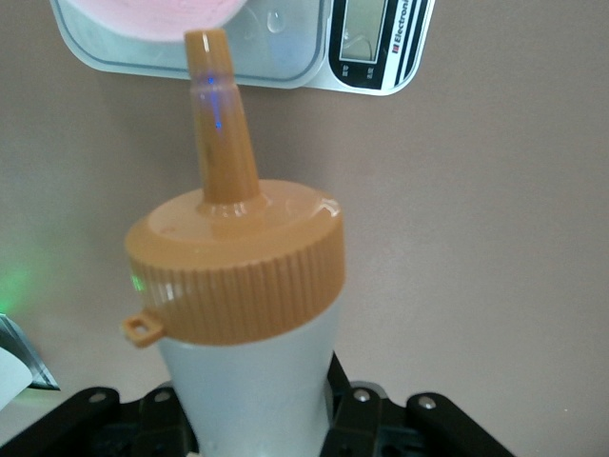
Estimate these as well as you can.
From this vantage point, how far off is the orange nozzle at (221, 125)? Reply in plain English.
The camera's distance to the orange nozzle at (221, 125) comes out to 25.7 centimeters.
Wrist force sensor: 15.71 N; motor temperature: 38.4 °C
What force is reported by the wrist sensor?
15.71 N
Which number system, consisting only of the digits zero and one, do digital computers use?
Binary
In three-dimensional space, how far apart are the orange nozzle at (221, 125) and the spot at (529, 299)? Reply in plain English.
From the orange nozzle at (221, 125) to the spot at (529, 299) it is 31.0 centimeters.
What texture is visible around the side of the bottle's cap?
Vertical ridges
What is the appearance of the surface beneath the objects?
Plain and greyish-beige
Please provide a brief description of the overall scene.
A black gripper holds a white squeeze bottle with an orange-tan cap and a tapered nozzle above a plain surface. Behind it is a digital scale with something pink resting on it, and part of another object is visible at the left edge.
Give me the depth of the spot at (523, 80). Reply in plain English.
From the viewpoint of this photo, the spot at (523, 80) is 22.4 centimeters away.
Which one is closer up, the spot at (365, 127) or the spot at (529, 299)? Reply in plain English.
Comparing the spot at (365, 127) and the spot at (529, 299), the smaller distance from the camera belongs to the spot at (365, 127).
